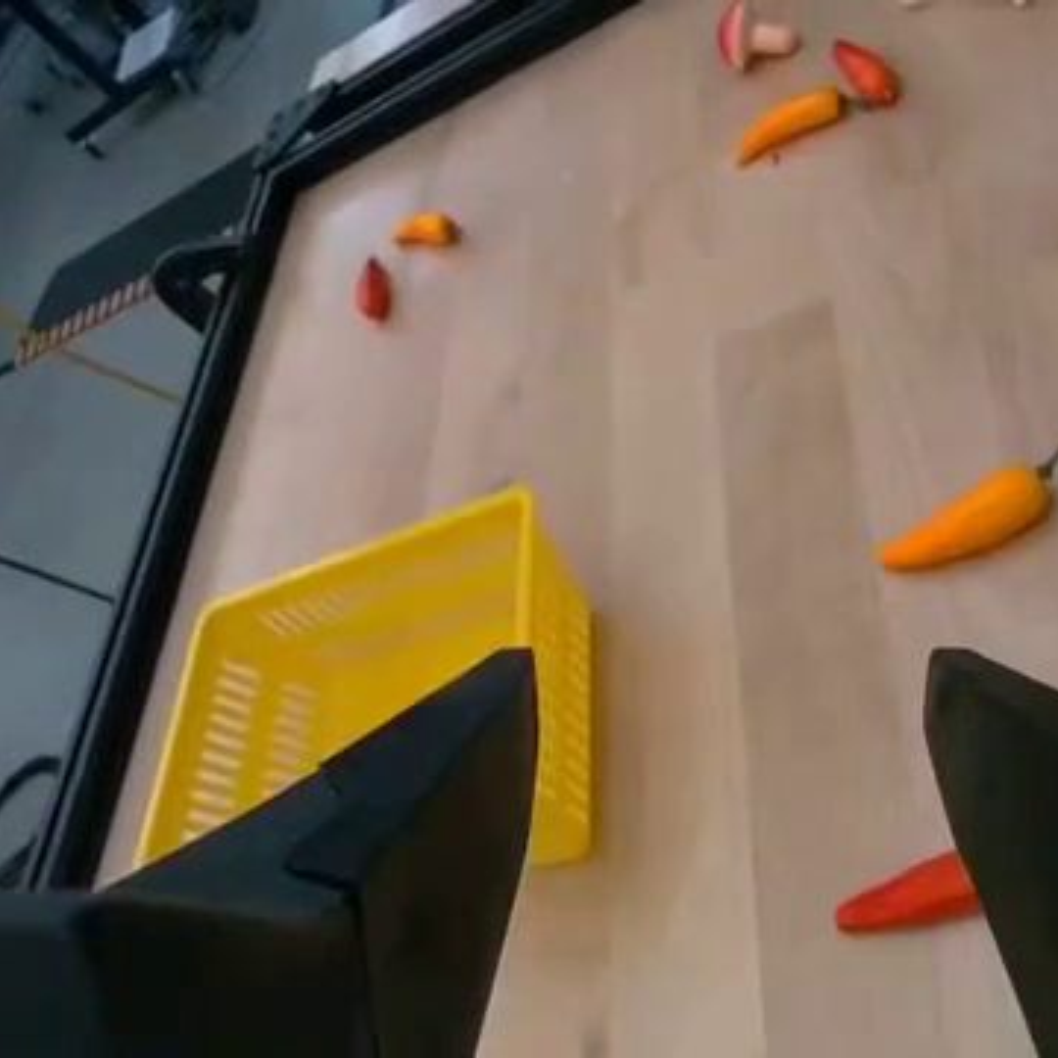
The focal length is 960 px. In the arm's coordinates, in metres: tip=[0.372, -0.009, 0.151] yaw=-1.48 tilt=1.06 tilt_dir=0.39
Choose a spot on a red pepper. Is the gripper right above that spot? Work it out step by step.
Red pepper: at (912, 889)
Going straight down, the gripper lands at: (1020, 972)
Gap right in the image ≈ -0.020 m
Gap up in the image ≈ 0.020 m
Image right, in the arm's axes = (cos(yaw), sin(yaw)) = (cos(-1.48), sin(-1.48)) = (0.091, -0.996)
Image up, in the arm's axes = (-sin(yaw), cos(yaw)) = (0.996, 0.091)
Move = gap right × image right + gap up × image up = -0.020 × (0.091, -0.996) + 0.020 × (0.996, 0.091) = (0.018, 0.022) m
Goal = tip + move = (0.372, -0.009) + (0.018, 0.022) = (0.390, 0.013) m
Length of the move = √(0.018² + 0.022²) = 0.028 m
Lined up (within 0.02 m)? 0.028 ≥ 0.02, so no
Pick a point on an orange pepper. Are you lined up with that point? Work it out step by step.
Orange pepper: at (974, 515)
Going straight down, the gripper lands at: (1020, 972)
Gap right in the image ≈ 0.016 m (measured parallel to the ground, though from here the point appears left of the landing spot)
Gap up in the image ≈ 0.117 m
Image right, in the arm's axes = (cos(yaw), sin(yaw)) = (cos(-1.48), sin(-1.48)) = (0.091, -0.996)
Image up, in the arm's axes = (-sin(yaw), cos(yaw)) = (0.996, 0.091)
Move = gap right × image right + gap up × image up = 0.016 × (0.091, -0.996) + 0.117 × (0.996, 0.091) = (0.118, -0.005) m
Goal = tip + move = (0.372, -0.009) + (0.118, -0.005) = (0.490, -0.014) m
Length of the move = √(0.118² + (-0.005)²) = 0.118 m
Lined up (within 0.02 m)? 0.118 ≥ 0.02, so no
